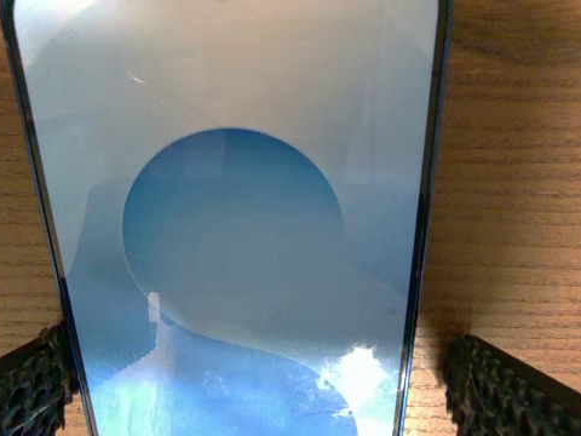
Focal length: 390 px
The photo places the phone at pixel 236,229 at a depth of 8 centimeters.
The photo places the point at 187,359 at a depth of 9 centimeters.
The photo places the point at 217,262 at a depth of 8 centimeters.
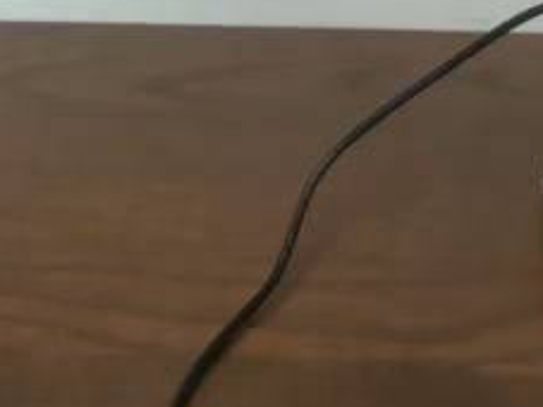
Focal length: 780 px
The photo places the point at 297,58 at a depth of 57 centimeters.
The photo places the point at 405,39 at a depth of 59 centimeters.
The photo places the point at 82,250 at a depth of 39 centimeters.
